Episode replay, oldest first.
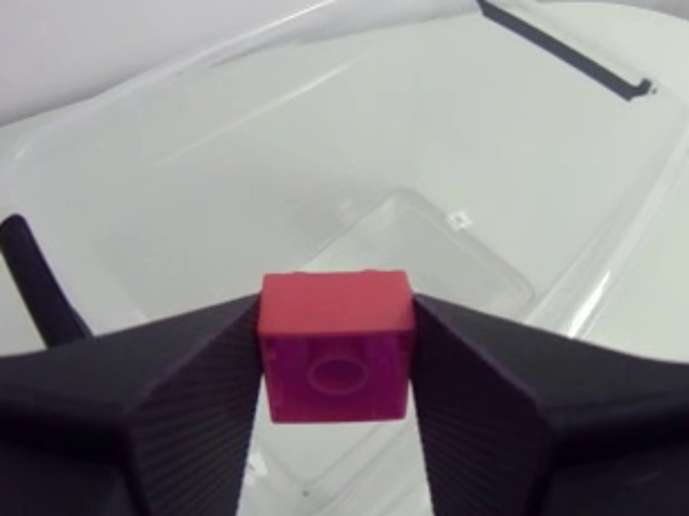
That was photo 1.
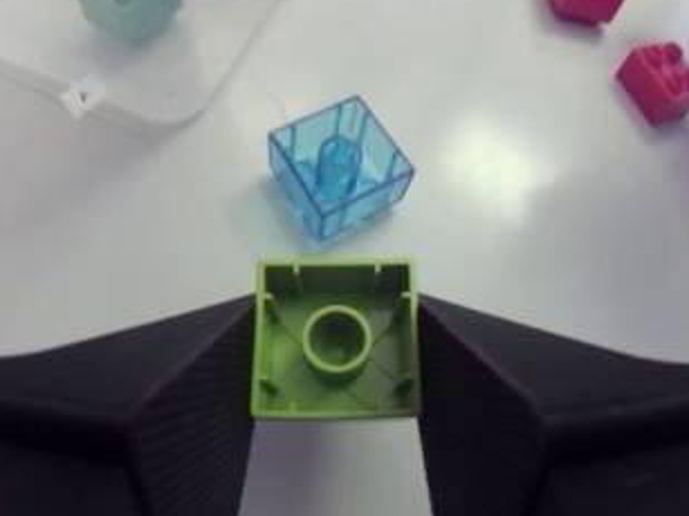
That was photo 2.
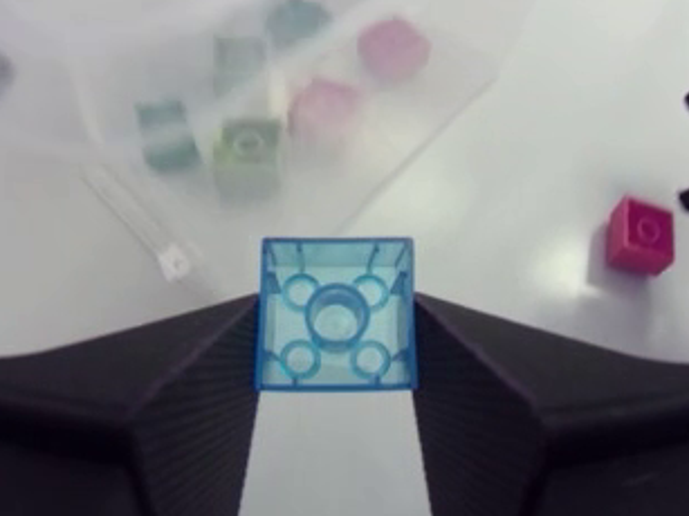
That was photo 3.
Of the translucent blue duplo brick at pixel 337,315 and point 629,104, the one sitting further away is point 629,104.
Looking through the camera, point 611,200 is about 259 mm away.
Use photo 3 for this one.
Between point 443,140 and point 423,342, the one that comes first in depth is point 423,342.
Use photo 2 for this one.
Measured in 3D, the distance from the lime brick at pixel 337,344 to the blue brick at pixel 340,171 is 57 mm.
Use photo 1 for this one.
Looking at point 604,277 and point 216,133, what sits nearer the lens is point 604,277.
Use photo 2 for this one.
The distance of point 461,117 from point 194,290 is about 113 mm.
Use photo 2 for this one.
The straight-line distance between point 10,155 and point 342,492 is 158 mm.
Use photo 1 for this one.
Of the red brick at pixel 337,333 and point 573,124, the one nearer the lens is the red brick at pixel 337,333.
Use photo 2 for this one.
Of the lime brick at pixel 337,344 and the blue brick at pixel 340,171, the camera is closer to the lime brick.
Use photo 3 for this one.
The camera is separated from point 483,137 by 275 mm.
